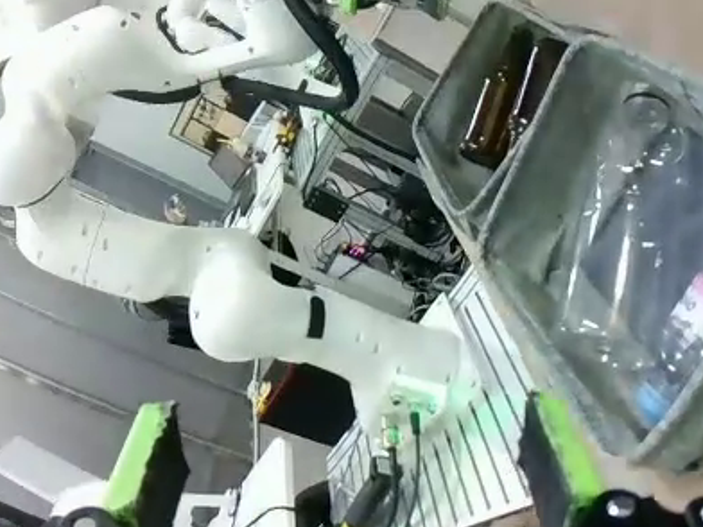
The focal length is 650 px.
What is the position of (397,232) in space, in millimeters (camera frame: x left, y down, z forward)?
(-183, -125, 2572)

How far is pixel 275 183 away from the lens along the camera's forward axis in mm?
2554

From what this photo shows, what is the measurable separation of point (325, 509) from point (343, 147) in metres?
1.565

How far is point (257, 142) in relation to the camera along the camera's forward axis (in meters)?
2.909

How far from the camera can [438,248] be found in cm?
261.0

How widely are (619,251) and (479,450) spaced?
396 mm

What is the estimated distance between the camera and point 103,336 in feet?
12.895

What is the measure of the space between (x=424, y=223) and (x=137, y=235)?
6.375ft

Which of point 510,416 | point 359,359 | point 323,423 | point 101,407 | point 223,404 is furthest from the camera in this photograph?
point 223,404

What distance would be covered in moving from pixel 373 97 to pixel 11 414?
2.565 metres

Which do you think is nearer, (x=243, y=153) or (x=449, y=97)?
(x=449, y=97)

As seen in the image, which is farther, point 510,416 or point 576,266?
point 510,416

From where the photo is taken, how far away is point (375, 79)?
2.273 metres

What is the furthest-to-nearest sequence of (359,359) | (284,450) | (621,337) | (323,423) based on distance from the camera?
(323,423), (284,450), (359,359), (621,337)

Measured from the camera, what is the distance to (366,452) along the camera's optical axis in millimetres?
1027

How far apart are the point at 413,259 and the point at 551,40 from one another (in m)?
1.974

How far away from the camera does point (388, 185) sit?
2.563 meters

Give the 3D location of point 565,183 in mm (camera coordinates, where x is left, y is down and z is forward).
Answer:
(-194, -71, 559)

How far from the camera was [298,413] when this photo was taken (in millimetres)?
2356

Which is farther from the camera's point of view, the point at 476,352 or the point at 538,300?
the point at 476,352

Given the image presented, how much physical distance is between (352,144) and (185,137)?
4.497 ft

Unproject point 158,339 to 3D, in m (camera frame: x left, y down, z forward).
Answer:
(1.300, 0.524, 4.218)

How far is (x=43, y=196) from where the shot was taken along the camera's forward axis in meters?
0.676
